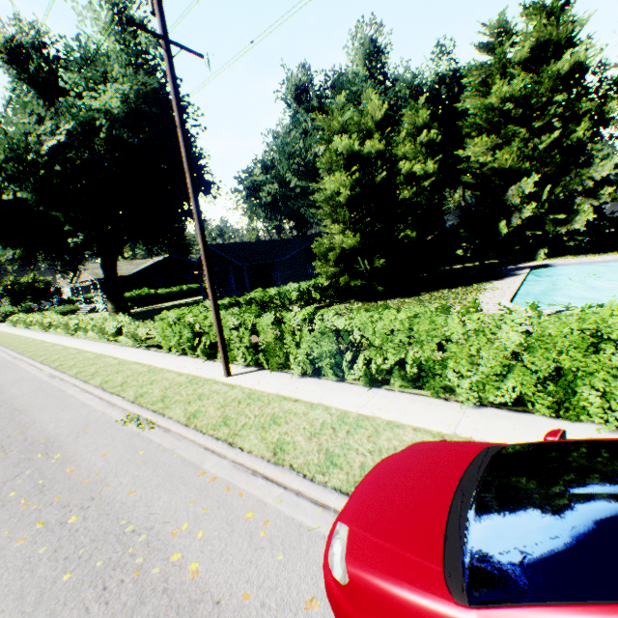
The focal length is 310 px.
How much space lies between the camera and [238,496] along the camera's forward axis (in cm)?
441

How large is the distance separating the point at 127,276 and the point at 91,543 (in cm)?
4883

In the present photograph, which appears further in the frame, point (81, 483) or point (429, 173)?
point (429, 173)

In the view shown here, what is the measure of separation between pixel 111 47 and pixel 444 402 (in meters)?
28.8

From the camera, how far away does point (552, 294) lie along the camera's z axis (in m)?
24.2

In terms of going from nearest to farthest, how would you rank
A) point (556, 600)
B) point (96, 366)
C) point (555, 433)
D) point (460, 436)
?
1. point (556, 600)
2. point (555, 433)
3. point (460, 436)
4. point (96, 366)

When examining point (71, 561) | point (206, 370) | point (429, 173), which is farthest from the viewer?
point (429, 173)

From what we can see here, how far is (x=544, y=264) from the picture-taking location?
87.6ft

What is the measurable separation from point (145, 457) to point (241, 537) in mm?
2995

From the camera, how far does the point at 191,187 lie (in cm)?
827

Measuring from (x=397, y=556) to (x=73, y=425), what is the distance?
8380 millimetres

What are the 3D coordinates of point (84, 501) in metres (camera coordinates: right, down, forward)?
(-3.45, 2.96, 4.75)

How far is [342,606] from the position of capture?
7.55 feet

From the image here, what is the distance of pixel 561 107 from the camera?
28609mm

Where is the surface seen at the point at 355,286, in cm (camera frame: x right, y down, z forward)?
(314, -152, 2070)

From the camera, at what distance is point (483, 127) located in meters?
30.9

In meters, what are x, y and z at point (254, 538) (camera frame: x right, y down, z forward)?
(-0.65, 2.75, 3.70)

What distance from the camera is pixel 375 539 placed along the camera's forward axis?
7.83 feet

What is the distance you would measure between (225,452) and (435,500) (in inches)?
154

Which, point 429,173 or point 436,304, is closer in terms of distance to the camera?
point 436,304

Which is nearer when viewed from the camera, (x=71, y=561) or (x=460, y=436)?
(x=71, y=561)

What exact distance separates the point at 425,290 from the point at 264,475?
18823 millimetres

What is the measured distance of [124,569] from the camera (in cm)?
352
